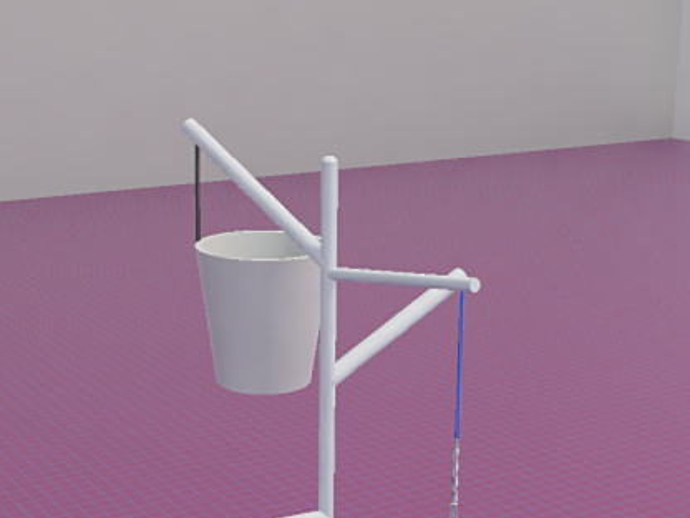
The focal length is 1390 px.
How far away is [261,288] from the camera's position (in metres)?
0.769

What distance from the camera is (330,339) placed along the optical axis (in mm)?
726

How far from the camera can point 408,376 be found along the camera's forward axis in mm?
1721

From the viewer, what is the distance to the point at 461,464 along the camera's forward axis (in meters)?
1.435

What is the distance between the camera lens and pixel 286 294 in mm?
774

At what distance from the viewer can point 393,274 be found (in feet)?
2.227

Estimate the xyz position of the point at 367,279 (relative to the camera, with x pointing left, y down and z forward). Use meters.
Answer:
(-0.011, 0.010, 0.693)

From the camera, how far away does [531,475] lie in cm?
140.7

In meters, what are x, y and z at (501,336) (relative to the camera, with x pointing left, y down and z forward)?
(-0.214, 0.105, 1.900)

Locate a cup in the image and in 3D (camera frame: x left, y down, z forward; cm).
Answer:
(259, 309), at (4.8, 2.8, 77.4)

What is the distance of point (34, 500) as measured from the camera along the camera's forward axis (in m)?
1.323
